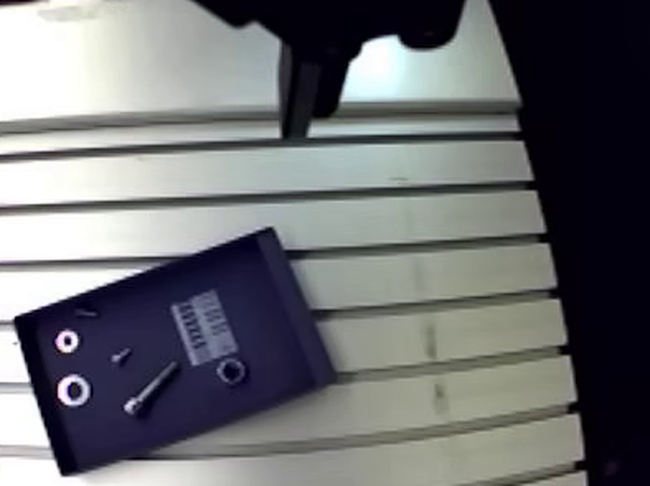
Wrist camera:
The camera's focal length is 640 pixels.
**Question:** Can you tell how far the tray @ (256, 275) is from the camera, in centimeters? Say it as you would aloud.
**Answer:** Forty-nine centimetres

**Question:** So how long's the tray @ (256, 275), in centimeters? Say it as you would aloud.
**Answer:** Twenty-one centimetres

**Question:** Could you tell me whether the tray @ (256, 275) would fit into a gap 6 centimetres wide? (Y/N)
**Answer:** N

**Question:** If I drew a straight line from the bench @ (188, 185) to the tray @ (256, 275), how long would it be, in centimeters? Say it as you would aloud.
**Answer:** Ten centimetres

